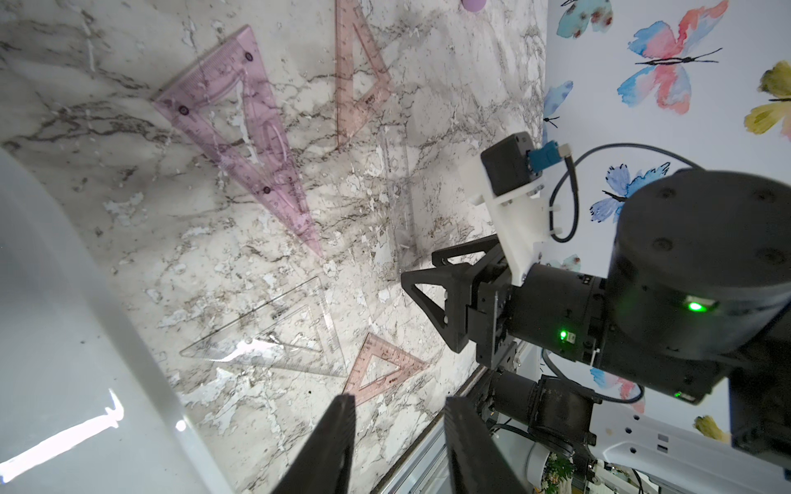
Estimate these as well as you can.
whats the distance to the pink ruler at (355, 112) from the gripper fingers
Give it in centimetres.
19.4 centimetres

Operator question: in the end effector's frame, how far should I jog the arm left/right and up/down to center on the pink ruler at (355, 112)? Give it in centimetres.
3.3 centimetres left, then 8.2 centimetres up

